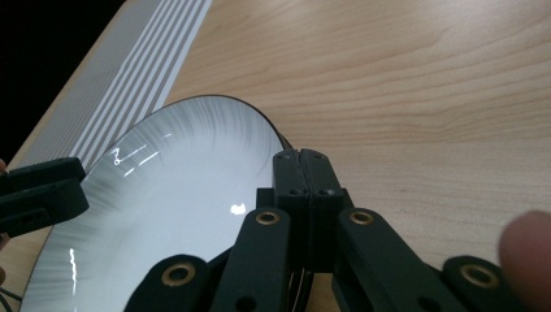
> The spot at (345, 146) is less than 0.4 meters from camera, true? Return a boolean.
True
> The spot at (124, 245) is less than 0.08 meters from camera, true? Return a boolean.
False
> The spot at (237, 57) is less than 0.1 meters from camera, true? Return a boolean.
False
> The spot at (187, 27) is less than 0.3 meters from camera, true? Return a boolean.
False
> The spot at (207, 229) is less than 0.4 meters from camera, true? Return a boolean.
True
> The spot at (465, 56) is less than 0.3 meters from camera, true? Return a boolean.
True
